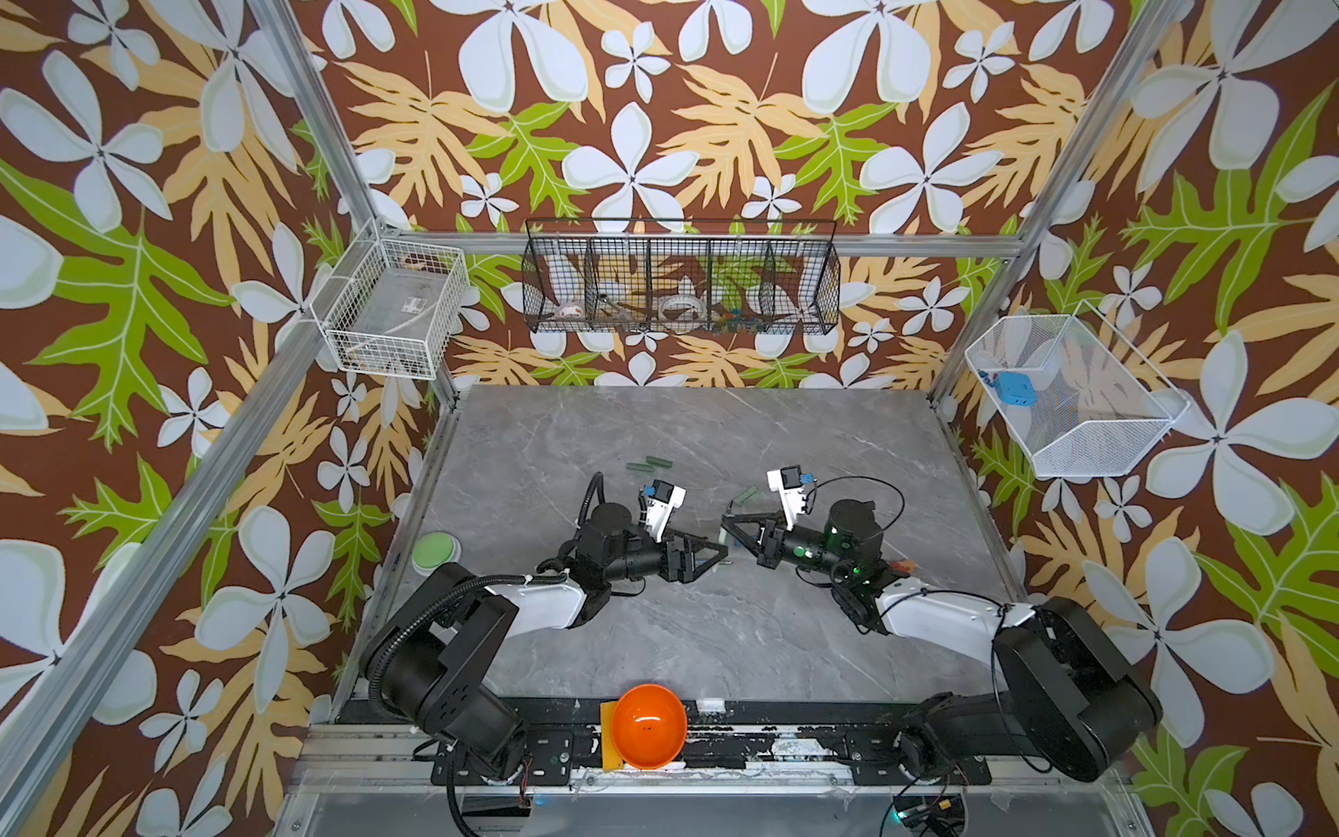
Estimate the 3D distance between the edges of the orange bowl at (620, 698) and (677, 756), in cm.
11.5
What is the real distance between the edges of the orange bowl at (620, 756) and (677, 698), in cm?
11.2
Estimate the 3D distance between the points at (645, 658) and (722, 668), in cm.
12.9
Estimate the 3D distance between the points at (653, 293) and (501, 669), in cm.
73.6
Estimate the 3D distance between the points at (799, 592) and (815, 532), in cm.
22.8
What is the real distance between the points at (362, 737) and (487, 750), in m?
0.31
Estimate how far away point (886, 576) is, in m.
0.68
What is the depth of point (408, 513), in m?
1.08
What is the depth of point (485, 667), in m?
0.48
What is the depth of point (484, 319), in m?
1.10
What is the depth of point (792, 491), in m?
0.75
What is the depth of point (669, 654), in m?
0.85
